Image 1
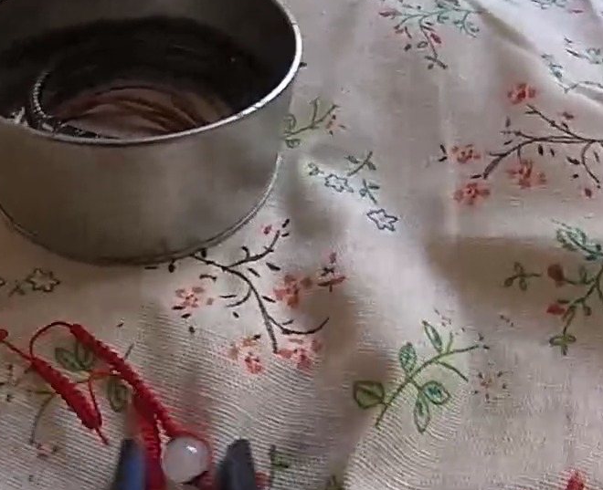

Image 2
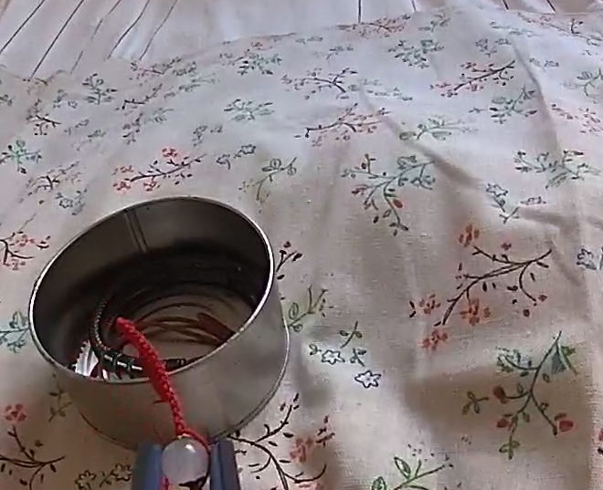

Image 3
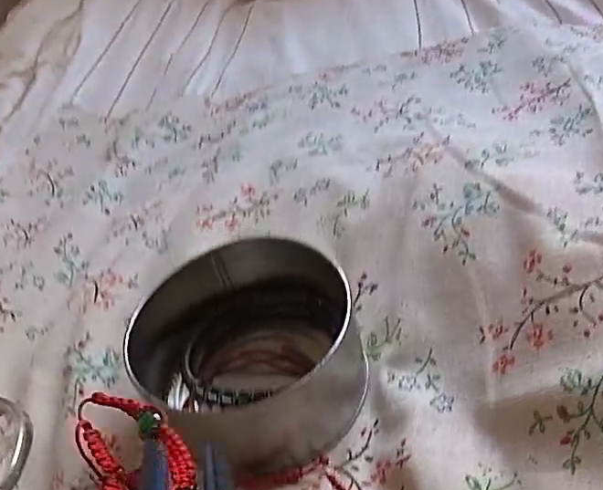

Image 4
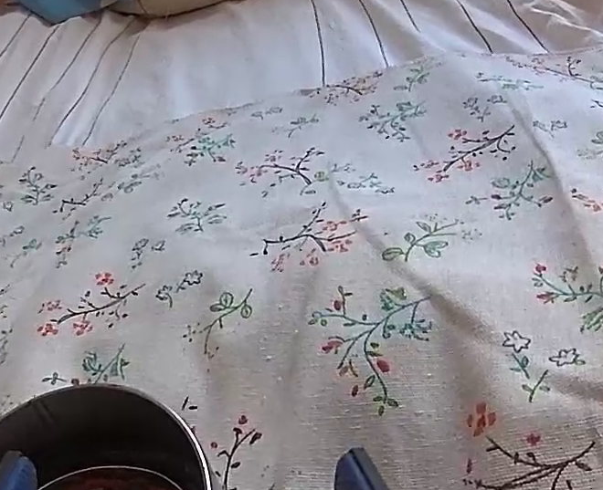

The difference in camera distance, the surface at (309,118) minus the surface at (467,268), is 187mm.
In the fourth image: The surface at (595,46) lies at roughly 370mm from the camera.
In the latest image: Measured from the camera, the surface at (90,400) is 174mm away.
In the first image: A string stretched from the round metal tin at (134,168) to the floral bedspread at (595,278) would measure 120mm.
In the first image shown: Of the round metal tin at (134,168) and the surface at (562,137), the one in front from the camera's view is the round metal tin at (134,168).
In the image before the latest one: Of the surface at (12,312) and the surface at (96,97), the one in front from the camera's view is the surface at (12,312).
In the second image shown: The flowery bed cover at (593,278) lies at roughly 178mm from the camera.
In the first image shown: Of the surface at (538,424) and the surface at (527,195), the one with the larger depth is the surface at (527,195).
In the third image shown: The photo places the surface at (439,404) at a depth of 216mm.
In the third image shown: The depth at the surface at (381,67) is 492mm.
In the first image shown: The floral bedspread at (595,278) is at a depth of 135mm.
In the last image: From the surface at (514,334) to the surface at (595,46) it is 312mm.
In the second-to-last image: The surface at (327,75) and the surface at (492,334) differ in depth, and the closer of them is the surface at (492,334).
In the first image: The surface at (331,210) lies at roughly 167mm from the camera.
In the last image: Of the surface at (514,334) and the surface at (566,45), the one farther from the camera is the surface at (566,45).
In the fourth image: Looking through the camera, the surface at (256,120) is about 410mm away.
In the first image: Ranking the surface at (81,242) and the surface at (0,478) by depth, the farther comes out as the surface at (81,242).
